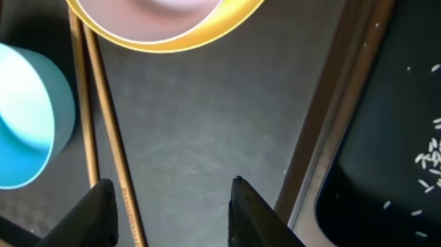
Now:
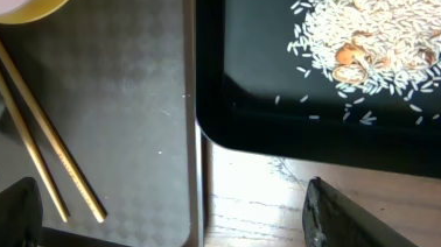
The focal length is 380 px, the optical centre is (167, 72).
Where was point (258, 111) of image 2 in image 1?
[361, 209]
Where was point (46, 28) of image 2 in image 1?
[155, 60]
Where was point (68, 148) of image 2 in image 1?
[133, 186]
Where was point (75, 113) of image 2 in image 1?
[155, 152]
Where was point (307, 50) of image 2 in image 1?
[437, 167]
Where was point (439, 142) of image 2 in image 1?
out of view
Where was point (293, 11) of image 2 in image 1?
[434, 125]
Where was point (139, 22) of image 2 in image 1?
[262, 85]
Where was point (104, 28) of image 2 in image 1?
[221, 79]
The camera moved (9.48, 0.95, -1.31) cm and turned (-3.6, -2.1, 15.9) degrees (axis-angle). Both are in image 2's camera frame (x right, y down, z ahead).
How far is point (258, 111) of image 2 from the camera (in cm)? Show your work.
Match in image 1: (361, 209)
Lens distortion: small
Without the rotation = (361, 209) rotated by (3.6, 2.1, -15.9) degrees = (403, 125)
Shift in x = 403 - 258 = 145 px
Pixels from centre = 403 - 167 = 236 px
Depth = (focal length * move right - pixels from centre * move ahead) / shift = (380 * 9.48 - 236 * (-1.31)) / 145 = (3602.4 - (-309.16)) / 145 = 3911.56 / 145 = 27.0 cm
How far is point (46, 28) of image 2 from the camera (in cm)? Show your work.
Match in image 1: (155, 60)
Lens distortion: small
Without the rotation = (155, 60) rotated by (3.6, 2.1, -15.9) degrees = (163, 38)
Shift in x = 163 - 46 = 117 px
Pixels from centre = 163 - 167 = -4 px
Depth = (focal length * move right - pixels from centre * move ahead) / shift = (380 * 9.48 - (-4) * (-1.31)) / 117 = (3602.4 - 5.24) / 117 = 3597.16 / 117 = 30.7 cm
